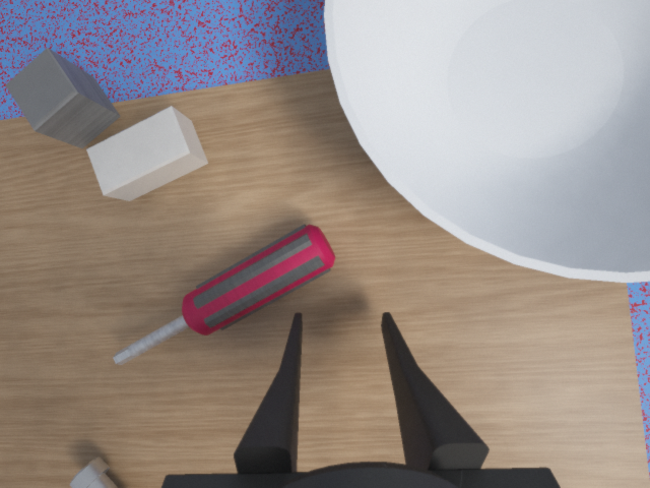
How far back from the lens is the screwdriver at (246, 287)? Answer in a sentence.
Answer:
The distance between the lens and the screwdriver at (246, 287) is 0.147 metres.
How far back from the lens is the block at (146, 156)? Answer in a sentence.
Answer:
The distance between the lens and the block at (146, 156) is 0.159 metres.
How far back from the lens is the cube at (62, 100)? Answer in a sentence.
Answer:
The distance between the lens and the cube at (62, 100) is 0.155 metres.
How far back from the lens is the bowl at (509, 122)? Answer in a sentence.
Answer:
The distance between the lens and the bowl at (509, 122) is 0.152 metres.
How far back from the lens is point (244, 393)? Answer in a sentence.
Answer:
The distance between the lens and point (244, 393) is 0.170 metres.
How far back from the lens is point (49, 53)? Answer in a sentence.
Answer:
The distance between the lens and point (49, 53) is 0.158 metres.
